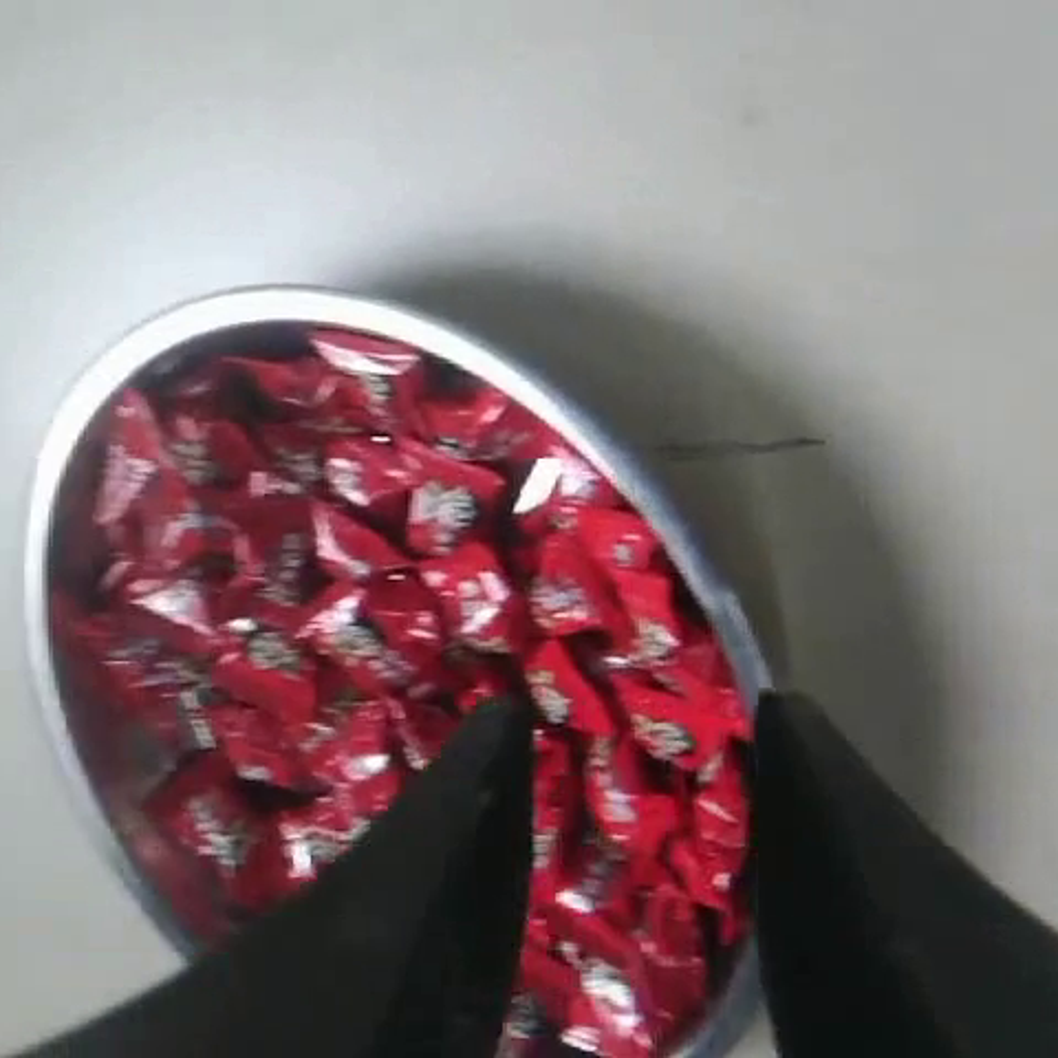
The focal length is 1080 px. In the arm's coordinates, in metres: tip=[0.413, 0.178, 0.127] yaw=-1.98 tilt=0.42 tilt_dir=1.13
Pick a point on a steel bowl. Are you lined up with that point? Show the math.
Steel bowl: pixel (106, 770)
Going straight down, the gripper lands at: (903, 432)
Error right in the image ~ -0.223 m
Error up in the image ~ -0.129 m
Image right, in the arm's axes = (cos(yaw), sin(yaw)) = (cos(-1.98), sin(-1.98)) = (-0.398, -0.917)
Image up, in the arm's axes = (-sin(yaw), cos(yaw)) = (0.917, -0.398)
Move = error right * image right + error up * image up = -0.223 * (-0.398, -0.917) + (-0.129) * (0.917, -0.398) = (-0.030, 0.256) m
Goal = tip + move = (0.413, 0.178) + (-0.030, 0.256) = (0.383, 0.434) m
Length of the move = sqrt((-0.030)**2 + 0.256**2) = 0.258 m
Lined up (within 0.02 m)? 0.258 >= 0.02, so no
